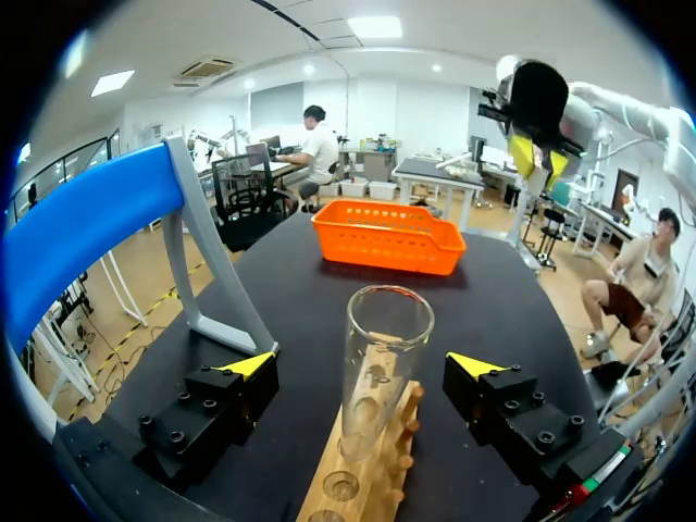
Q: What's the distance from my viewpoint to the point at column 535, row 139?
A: Its depth is about 17.2 centimeters.
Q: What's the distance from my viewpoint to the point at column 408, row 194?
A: Its depth is about 171.0 centimeters.
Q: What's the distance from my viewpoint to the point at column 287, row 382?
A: Its depth is about 24.1 centimeters.
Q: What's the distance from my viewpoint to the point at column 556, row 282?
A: Its depth is about 173.8 centimeters.
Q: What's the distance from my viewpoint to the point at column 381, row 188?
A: Its depth is about 338.5 centimeters.
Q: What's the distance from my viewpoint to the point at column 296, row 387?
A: Its depth is about 23.7 centimeters.
